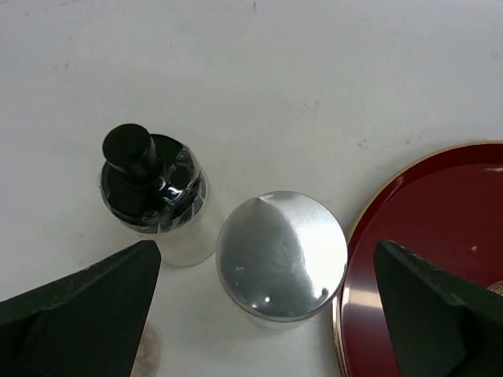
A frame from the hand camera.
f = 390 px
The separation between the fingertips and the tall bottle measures 0.095 meters.
